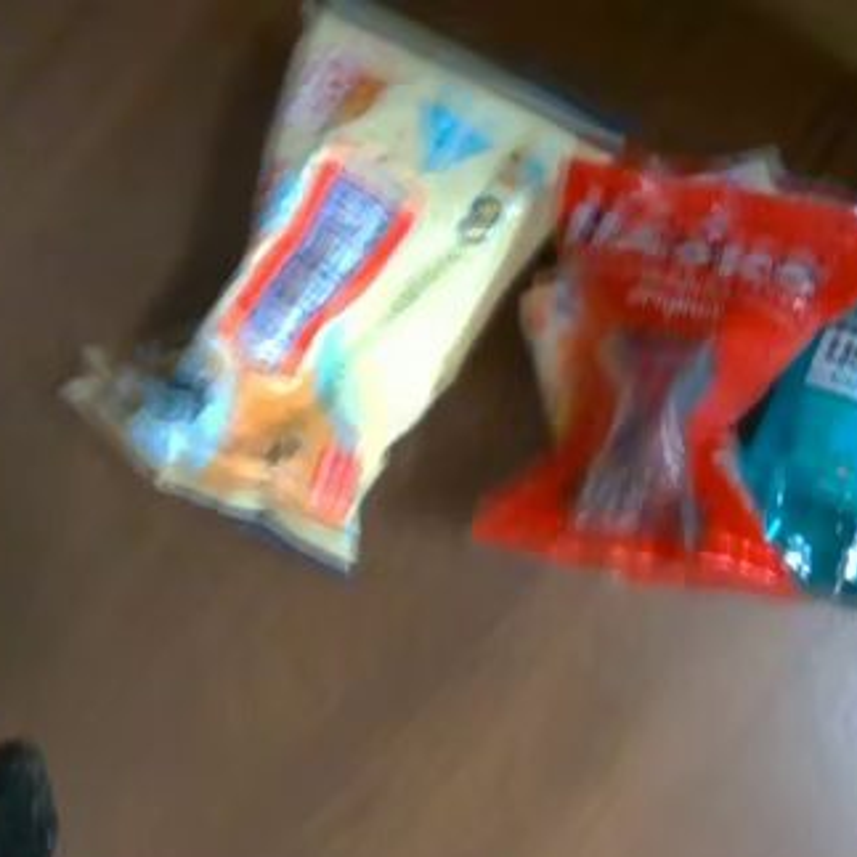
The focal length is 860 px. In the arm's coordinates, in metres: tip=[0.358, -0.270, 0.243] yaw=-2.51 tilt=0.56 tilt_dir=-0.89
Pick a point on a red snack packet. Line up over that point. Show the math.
Red snack packet: pixel (717, 266)
Spot straight below the gripper: (485, 644)
Gap right in the picture ≈ 0.079 m
Gap up in the picture ≈ 0.132 m
Picture right, in the arm's axes = (cos(yaw), sin(yaw)) = (cos(-2.51), sin(-2.51)) = (-0.807, -0.590)
Picture up, in the arm's axes = (-sin(yaw), cos(yaw)) = (0.590, -0.807)
Move = gap right · picture right + gap up · picture up = 0.079 · (-0.807, -0.590) + 0.132 · (0.590, -0.807) = (0.014, -0.153) m
Goal = tip + move = (0.358, -0.270) + (0.014, -0.153) = (0.372, -0.423) m
Length of the move = √(0.014² + (-0.153)²) = 0.154 m
Lined up before the move (within 0.02 m)? 0.154 ≥ 0.02, so no
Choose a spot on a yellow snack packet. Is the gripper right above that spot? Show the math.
Yellow snack packet: pixel (423, 147)
Spot straight below the gripper: (485, 644)
Gap right in the picture ≈ -0.025 m
Gap up in the picture ≈ 0.191 m
Picture right, in the arm's axes = (cos(yaw), sin(yaw)) = (cos(-2.51), sin(-2.51)) = (-0.807, -0.590)
Picture up, in the arm's axes = (-sin(yaw), cos(yaw)) = (0.590, -0.807)
Move = gap right · picture right + gap up · picture up = -0.025 · (-0.807, -0.590) + 0.191 · (0.590, -0.807) = (0.133, -0.139) m
Goal = tip + move = (0.358, -0.270) + (0.133, -0.139) = (0.491, -0.409) m
Length of the move = √(0.133² + (-0.139)²) = 0.192 m
Lined up (within 0.02 m)? 0.192 ≥ 0.02, so no
